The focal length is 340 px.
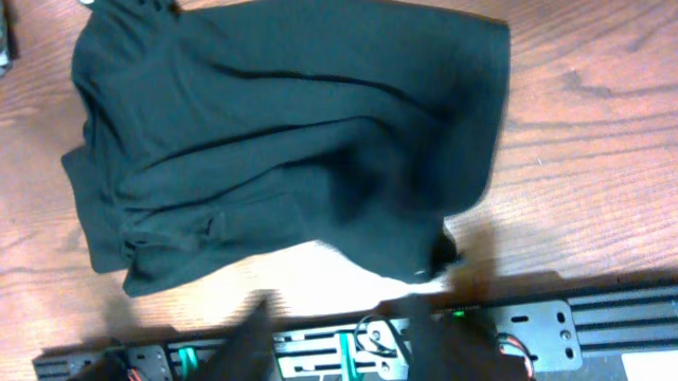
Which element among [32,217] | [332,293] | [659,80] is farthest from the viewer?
[32,217]

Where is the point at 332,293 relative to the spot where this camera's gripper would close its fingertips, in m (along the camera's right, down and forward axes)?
(-0.004, 0.094, 0.326)

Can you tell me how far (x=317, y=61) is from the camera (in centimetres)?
38.5

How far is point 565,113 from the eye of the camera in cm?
32.4

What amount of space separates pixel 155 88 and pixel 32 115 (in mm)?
252

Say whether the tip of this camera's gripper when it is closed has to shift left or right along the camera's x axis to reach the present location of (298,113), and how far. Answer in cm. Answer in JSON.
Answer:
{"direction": "left", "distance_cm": 4.3}

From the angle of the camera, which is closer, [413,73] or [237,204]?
[413,73]

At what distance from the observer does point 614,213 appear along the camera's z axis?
322 millimetres

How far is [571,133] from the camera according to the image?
325 millimetres

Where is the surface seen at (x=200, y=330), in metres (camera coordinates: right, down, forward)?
(-0.193, 0.203, 0.490)

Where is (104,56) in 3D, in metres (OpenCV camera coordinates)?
(-0.327, -0.187, 0.481)

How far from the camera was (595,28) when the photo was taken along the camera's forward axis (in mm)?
309

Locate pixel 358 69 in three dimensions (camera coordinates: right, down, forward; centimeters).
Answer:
(2.5, -13.0, 37.2)

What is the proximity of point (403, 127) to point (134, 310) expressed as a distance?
48.5cm

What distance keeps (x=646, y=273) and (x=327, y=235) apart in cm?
31.1

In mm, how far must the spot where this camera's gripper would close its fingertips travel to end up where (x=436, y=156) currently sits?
296

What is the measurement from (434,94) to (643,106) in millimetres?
182

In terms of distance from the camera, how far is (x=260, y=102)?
1.339 feet

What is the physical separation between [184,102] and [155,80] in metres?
0.057

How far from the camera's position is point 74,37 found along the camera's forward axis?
49.5 centimetres

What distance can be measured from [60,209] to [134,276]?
0.196 m

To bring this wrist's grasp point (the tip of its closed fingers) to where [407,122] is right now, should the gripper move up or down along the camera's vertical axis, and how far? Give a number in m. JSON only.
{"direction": "up", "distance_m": 0.106}

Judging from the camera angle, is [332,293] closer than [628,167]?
No

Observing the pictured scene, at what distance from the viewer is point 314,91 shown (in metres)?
0.382

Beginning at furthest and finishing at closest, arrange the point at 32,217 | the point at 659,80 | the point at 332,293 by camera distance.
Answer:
the point at 32,217
the point at 332,293
the point at 659,80

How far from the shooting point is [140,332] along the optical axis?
527 millimetres
